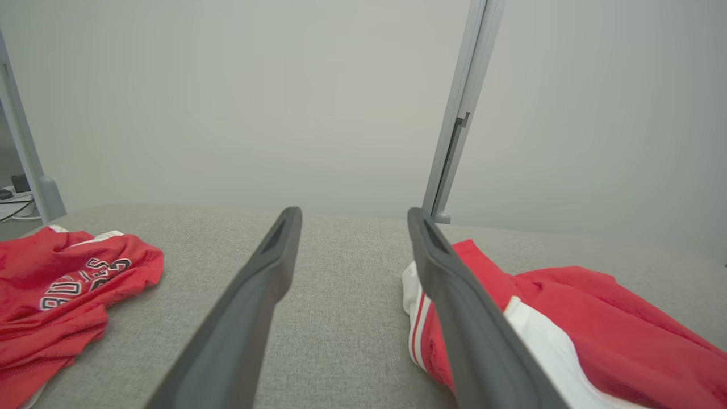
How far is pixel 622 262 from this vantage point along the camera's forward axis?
15.02 inches

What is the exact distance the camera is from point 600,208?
740 mm

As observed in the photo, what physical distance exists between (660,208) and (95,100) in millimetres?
1453

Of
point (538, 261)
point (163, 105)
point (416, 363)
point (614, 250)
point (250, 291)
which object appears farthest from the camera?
point (163, 105)

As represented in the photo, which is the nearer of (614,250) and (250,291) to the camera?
(250,291)

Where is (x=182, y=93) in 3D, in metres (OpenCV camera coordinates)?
(-0.387, -0.218, 0.582)

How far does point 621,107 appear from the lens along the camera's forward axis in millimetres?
626

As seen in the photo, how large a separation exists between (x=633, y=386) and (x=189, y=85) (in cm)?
76.3

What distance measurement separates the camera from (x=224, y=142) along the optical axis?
0.629 m

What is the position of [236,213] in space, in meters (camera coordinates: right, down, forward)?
(-0.184, 0.027, 0.401)

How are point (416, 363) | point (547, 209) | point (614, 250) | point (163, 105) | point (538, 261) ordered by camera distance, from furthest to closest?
point (547, 209) > point (163, 105) > point (614, 250) > point (538, 261) > point (416, 363)

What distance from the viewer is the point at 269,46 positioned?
0.554 m

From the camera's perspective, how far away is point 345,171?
26.34 inches

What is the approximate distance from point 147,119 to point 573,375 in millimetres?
800

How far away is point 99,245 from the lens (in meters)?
0.235

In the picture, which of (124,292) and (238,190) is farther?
(238,190)

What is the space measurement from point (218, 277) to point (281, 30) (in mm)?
494

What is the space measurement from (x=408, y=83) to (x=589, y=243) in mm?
444

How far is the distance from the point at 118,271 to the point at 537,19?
2.544 feet

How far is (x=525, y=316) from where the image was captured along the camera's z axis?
0.174m

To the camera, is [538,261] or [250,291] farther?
[538,261]

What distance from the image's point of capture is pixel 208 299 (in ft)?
0.786

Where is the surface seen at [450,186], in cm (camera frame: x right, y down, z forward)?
(22.2, -2.2, 70.5)
